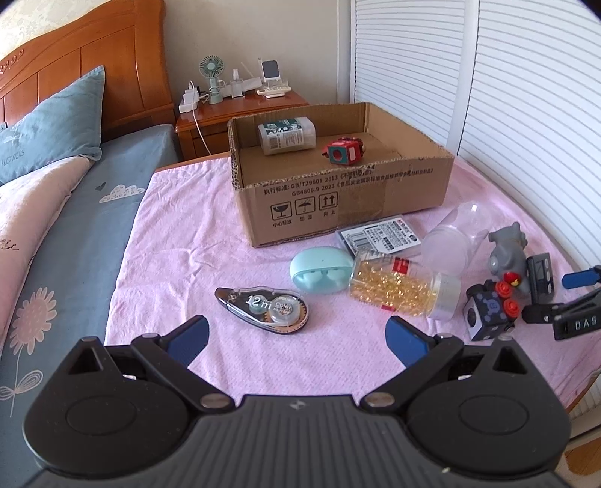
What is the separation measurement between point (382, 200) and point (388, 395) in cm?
26.0

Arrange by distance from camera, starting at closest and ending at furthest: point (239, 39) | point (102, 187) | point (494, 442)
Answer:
1. point (494, 442)
2. point (102, 187)
3. point (239, 39)

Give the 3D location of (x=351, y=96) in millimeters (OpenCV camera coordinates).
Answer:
(269, -791, 1245)

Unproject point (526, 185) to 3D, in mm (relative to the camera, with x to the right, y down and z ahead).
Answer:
(506, -147, 453)

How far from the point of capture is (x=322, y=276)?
245 mm

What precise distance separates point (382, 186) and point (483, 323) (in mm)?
171

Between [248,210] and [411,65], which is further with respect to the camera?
[411,65]

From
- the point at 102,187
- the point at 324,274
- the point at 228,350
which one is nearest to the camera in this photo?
the point at 228,350

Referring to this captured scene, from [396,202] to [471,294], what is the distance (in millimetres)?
136

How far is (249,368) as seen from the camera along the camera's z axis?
20.4 centimetres

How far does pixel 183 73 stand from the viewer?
0.965 meters

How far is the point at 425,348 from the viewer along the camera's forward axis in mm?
97

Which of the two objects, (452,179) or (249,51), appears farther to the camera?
(249,51)

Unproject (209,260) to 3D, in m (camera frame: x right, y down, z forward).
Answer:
(-0.094, 0.009, 0.288)

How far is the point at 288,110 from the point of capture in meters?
0.431

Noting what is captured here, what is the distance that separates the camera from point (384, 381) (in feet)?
0.621

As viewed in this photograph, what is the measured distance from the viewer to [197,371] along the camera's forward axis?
0.662 feet

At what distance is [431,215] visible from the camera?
1.060ft

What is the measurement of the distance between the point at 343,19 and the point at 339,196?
124.8 cm

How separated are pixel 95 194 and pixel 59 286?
0.321 m

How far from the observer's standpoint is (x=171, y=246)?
307 millimetres

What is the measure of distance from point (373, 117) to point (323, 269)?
1.118 feet

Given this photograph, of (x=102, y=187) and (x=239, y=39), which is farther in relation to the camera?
(x=239, y=39)
